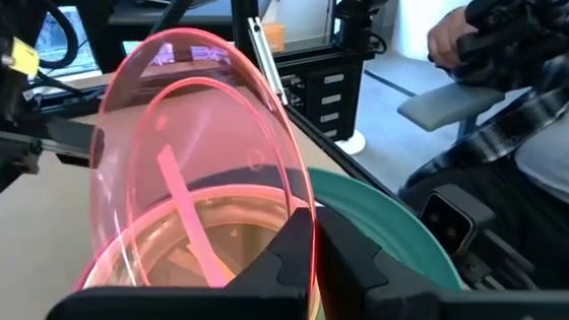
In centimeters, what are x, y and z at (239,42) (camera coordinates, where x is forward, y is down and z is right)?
(54.8, -19.6, -7.6)

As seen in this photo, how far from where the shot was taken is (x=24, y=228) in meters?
0.304

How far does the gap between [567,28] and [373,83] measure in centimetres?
230.1

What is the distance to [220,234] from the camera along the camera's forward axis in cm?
13.4

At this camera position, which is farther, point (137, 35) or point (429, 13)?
point (429, 13)

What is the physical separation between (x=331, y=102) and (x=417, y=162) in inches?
49.41

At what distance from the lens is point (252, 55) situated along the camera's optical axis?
55.6 cm

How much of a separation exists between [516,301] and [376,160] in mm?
1840

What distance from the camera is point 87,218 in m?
0.316

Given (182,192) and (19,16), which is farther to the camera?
(19,16)

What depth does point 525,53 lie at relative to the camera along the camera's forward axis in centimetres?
50.4

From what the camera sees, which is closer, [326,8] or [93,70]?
[93,70]

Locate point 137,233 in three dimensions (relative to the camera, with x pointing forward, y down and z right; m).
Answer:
(0.145, 0.033, -0.065)

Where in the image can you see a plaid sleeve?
(530,129)

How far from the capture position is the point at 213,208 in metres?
0.135

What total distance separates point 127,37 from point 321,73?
0.475 m

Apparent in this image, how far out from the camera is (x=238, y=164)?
13.2cm

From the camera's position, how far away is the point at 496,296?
3.5 centimetres
